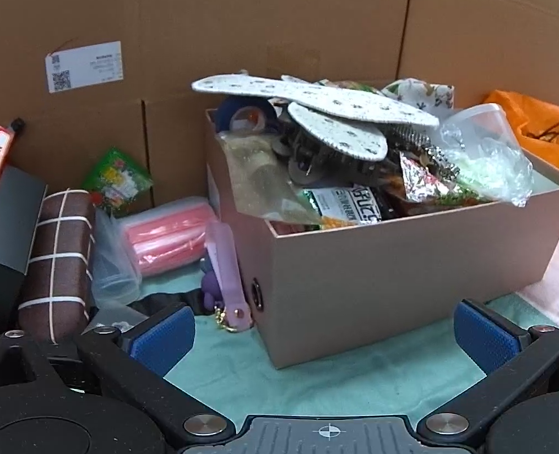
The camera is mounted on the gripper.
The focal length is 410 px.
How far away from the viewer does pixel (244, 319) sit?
Roughly 32.6 cm.

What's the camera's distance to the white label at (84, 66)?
The depth is 35.6 cm.

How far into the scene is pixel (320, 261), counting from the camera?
Its depth is about 24.7 cm.

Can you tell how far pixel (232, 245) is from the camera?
I'd say 35.5 cm.

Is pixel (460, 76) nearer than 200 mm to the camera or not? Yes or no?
no

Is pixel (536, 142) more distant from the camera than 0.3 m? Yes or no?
yes

